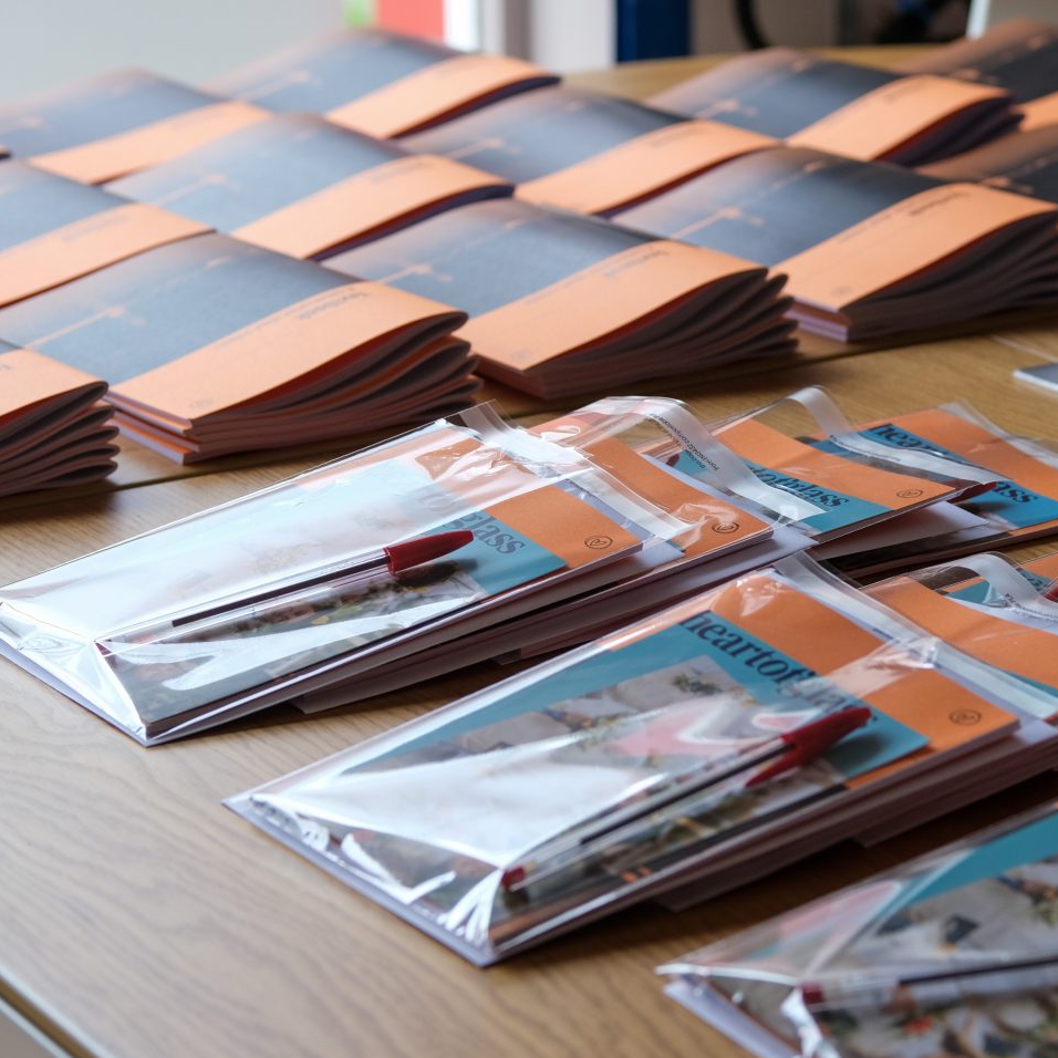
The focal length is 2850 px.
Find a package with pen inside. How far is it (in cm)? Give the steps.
Location: (656, 761)
Edges: (296, 847), (1053, 698)
Size in pixels = sqrt((1053 - 296)**2 + (847 - 698)**2) = 772 px
Physical size ~ 23.2 cm
Depth = focal length * physical size / size in pixels = 2850 * 23.2 / 772 = 85.6 cm
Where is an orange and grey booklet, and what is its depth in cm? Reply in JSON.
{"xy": [246, 348], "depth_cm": 122.0}
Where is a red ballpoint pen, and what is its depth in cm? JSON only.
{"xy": [1048, 964], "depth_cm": 75.7}
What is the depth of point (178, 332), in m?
1.252
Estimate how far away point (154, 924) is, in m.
0.817
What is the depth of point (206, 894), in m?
0.831
